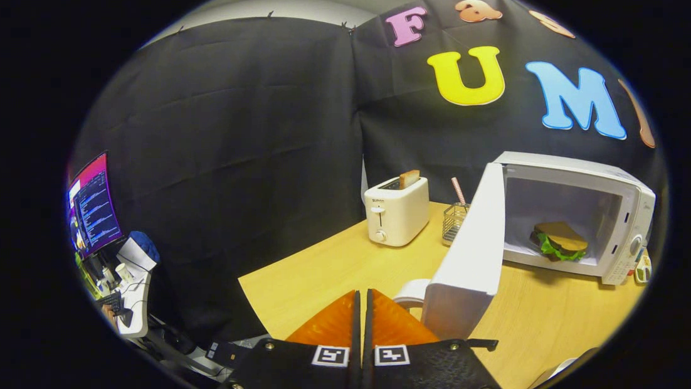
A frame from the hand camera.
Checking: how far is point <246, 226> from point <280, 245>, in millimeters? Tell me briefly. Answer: Straight line: 176 mm.
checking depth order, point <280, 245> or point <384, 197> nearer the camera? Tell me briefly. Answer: Point <384, 197> is the nearer one.
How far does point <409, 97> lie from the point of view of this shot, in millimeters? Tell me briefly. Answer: The camera is 762 mm from point <409, 97>.
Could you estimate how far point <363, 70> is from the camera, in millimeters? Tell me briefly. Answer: I'd estimate 885 mm.
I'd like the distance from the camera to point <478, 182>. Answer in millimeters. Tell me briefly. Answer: Approximately 639 mm.
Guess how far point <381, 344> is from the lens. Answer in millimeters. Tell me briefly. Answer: Roughly 70 mm from the viewpoint.
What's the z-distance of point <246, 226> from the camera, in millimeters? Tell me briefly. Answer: Approximately 737 mm.
